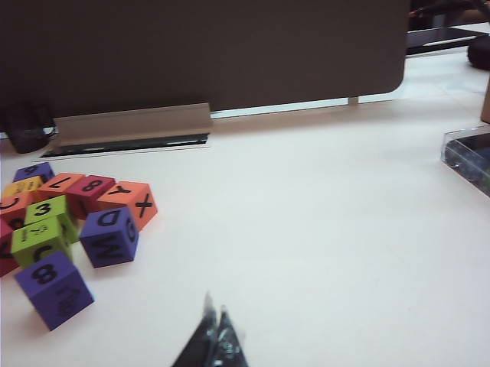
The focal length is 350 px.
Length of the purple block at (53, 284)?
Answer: Approximately 70 millimeters.
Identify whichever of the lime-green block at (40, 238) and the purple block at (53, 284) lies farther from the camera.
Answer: The lime-green block.
